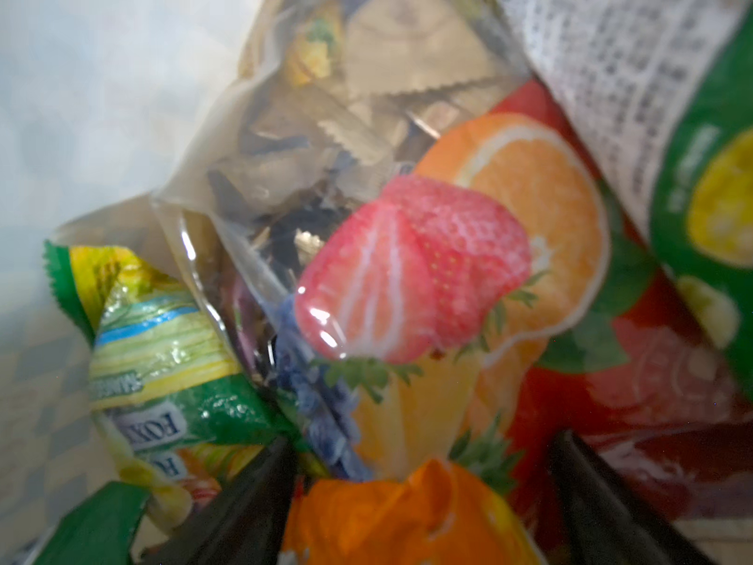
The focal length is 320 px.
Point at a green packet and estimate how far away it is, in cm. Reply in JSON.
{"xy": [186, 422], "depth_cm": 8.6}
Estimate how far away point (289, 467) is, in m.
0.081
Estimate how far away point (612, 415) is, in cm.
6.9
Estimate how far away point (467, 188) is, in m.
0.065
